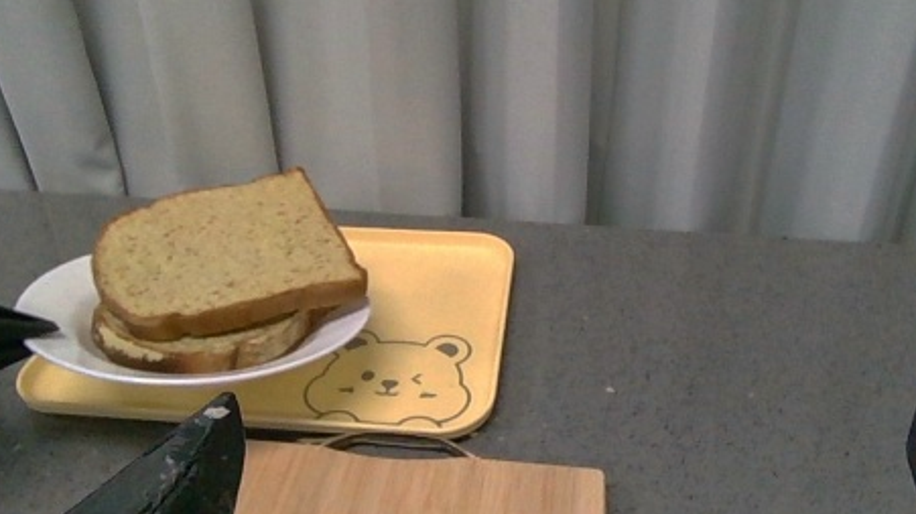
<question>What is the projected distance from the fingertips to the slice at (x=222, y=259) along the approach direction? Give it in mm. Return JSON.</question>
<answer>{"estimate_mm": 332}</answer>
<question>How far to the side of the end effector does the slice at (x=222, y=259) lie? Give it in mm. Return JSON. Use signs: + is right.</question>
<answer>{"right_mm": -170}</answer>
